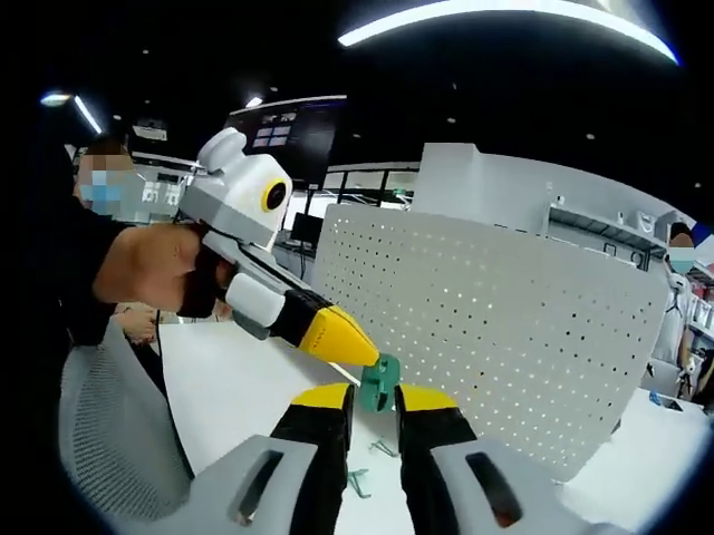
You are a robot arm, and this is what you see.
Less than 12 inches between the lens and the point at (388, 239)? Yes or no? no
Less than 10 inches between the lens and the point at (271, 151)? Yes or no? no
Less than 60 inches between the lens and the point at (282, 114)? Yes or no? yes
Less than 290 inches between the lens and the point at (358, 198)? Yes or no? yes
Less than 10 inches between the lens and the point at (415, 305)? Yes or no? no
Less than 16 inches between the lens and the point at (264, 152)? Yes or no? no
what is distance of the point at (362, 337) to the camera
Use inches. 5.4 inches
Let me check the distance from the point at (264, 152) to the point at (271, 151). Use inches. 1.3 inches
